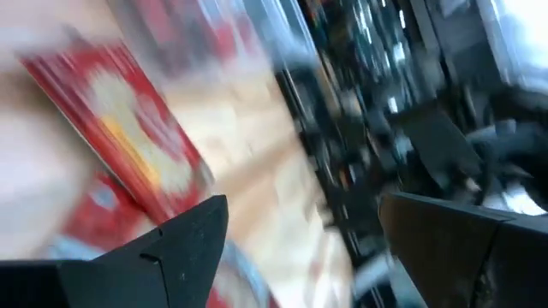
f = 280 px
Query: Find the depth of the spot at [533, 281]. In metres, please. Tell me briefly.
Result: Around 0.047 meters.
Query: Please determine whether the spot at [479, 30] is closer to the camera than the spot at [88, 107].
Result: no
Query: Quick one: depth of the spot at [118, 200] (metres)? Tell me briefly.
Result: 0.196 meters, roughly.
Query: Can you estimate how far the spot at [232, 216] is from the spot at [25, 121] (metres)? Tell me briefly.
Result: Looks like 0.224 meters.
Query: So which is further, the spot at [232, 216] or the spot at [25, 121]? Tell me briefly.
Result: The spot at [232, 216], I'd say.
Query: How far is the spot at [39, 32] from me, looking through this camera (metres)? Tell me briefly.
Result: Close to 0.195 meters.
